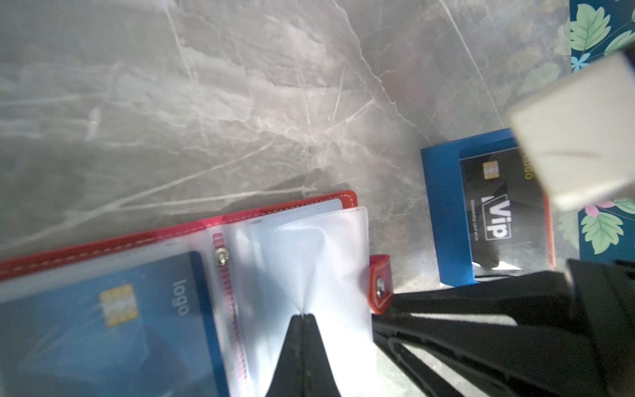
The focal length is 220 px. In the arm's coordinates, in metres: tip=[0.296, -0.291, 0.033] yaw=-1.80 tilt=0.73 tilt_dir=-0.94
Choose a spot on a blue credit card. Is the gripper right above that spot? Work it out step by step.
Blue credit card: at (117, 334)
Where the gripper would land: (288, 314)
Offset right in the image ≈ -0.064 m
Offset up in the image ≈ 0.007 m (as if seen from straight overhead; perspective puts the point's pixel below the landing spot)
Image right, in the arm's axes = (cos(yaw), sin(yaw)) = (cos(-1.80), sin(-1.80)) = (-0.227, -0.974)
Image up, in the arm's axes = (-sin(yaw), cos(yaw)) = (0.974, -0.227)
Move = offset right * image right + offset up * image up = -0.064 * (-0.227, -0.974) + 0.007 * (0.974, -0.227) = (0.021, 0.061) m
Goal = tip + move = (0.296, -0.291) + (0.021, 0.061) = (0.317, -0.230) m
Distance to move = sqrt(0.021^2 + 0.061^2) = 0.065 m
Lined up (within 0.02 m)? 0.065 >= 0.02, so no
